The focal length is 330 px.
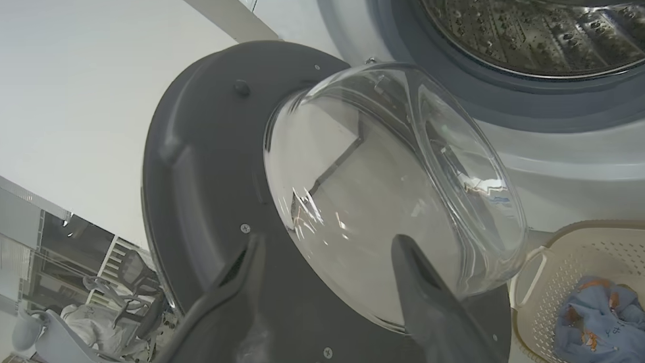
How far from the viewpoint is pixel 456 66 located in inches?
19.06

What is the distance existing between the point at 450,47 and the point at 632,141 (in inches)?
9.87

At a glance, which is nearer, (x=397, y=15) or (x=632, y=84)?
(x=632, y=84)

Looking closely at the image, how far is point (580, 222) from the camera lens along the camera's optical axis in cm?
50.4

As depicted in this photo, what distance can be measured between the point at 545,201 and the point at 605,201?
9.8cm

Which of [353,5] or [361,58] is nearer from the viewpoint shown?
[353,5]

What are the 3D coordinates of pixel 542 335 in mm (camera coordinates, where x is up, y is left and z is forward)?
(-248, -357, 500)

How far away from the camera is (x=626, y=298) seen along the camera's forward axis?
42.4 cm

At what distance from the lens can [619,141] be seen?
1.248ft

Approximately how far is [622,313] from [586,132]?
0.809 feet

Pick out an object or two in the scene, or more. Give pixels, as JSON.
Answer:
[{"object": "glass bowl", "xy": [399, 178]}]

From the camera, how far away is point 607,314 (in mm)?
412

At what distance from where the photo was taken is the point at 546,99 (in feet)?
1.391

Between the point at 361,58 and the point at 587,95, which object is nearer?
the point at 587,95

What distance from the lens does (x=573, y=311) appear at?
488 mm

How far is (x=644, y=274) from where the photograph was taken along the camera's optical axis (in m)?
0.478

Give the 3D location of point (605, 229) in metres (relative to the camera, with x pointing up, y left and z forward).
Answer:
(-0.072, -0.425, 0.479)

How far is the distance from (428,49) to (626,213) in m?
0.364
